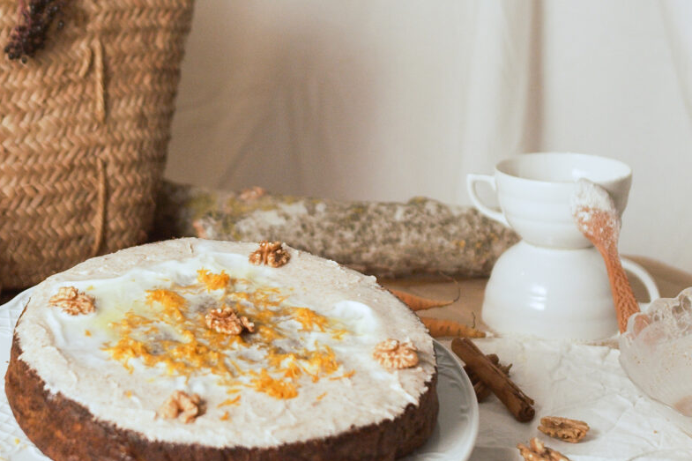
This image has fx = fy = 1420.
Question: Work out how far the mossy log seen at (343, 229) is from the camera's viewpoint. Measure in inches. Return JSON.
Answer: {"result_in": 46.6}

